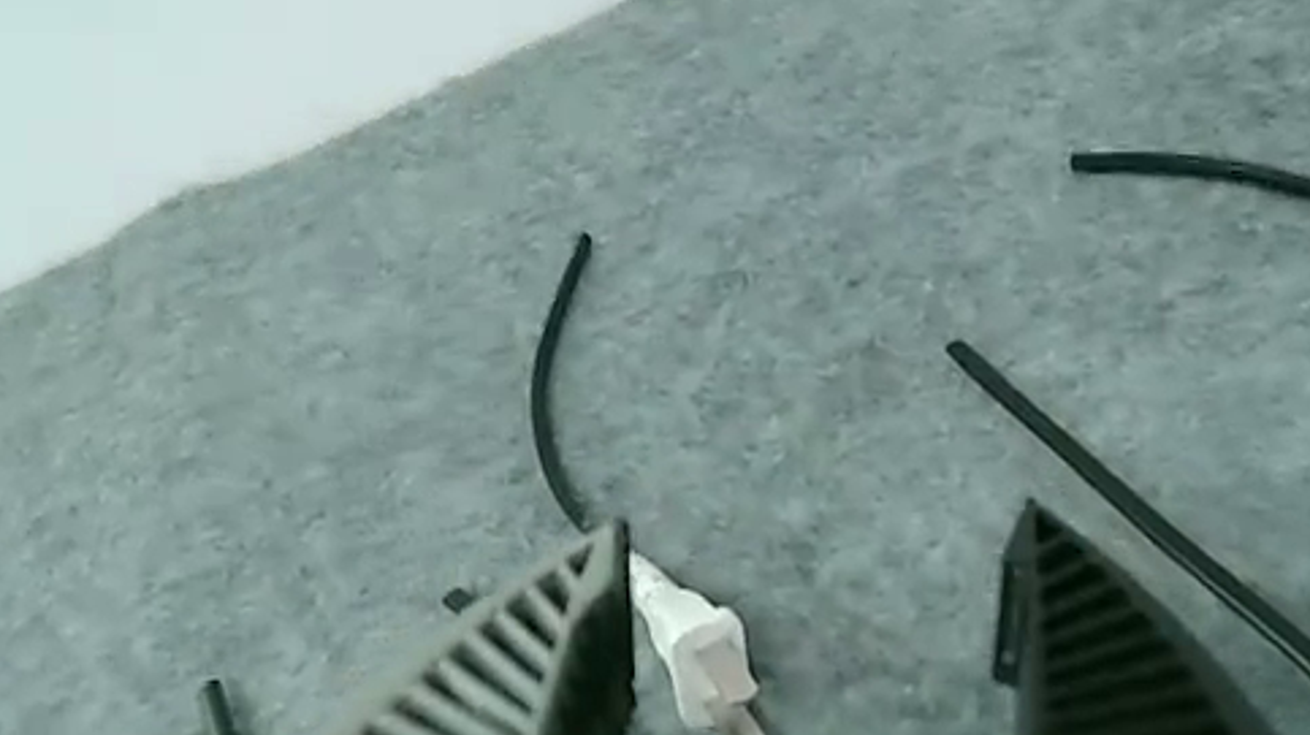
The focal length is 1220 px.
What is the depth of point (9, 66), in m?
0.400
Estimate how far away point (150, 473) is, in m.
0.341
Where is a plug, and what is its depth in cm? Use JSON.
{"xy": [695, 636], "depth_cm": 22.1}
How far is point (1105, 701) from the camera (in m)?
0.099
